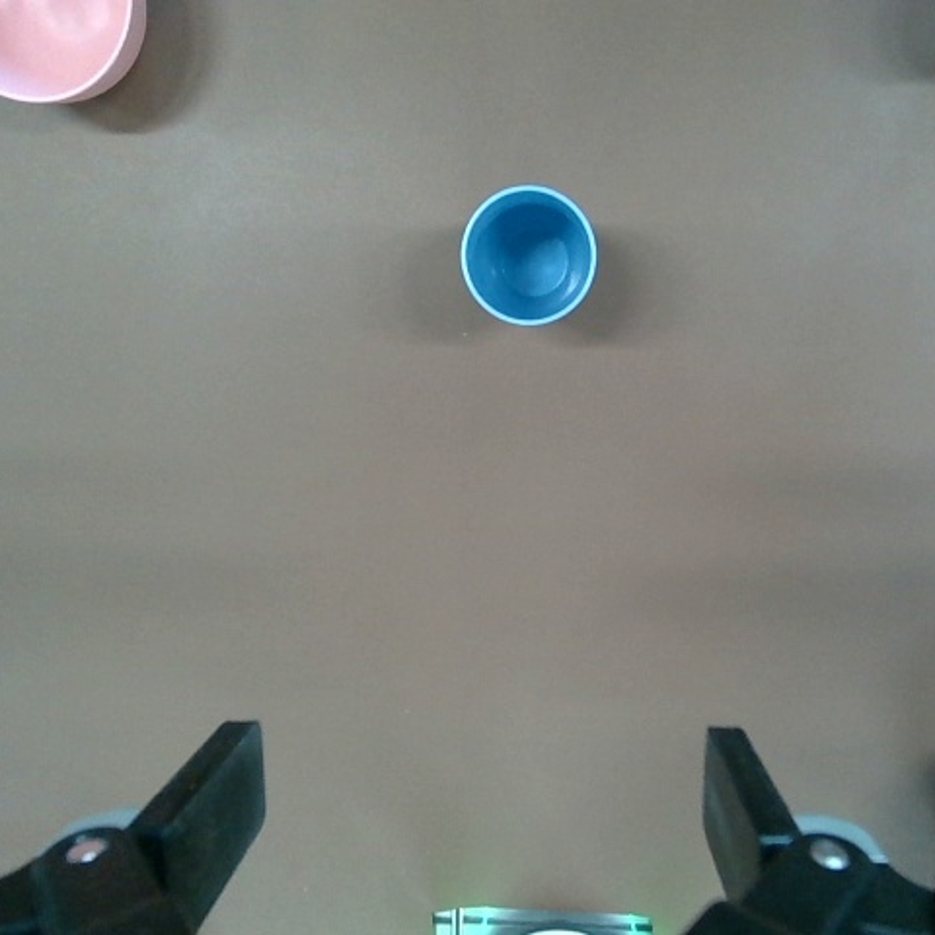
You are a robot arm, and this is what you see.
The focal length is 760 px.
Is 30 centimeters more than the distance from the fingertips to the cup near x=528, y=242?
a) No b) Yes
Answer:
a)
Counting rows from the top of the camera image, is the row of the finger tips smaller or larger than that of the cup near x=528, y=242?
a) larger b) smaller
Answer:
a)
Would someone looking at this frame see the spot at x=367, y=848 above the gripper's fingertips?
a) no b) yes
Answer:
a)
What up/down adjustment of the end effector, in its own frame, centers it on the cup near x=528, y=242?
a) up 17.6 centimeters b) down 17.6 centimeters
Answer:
a)
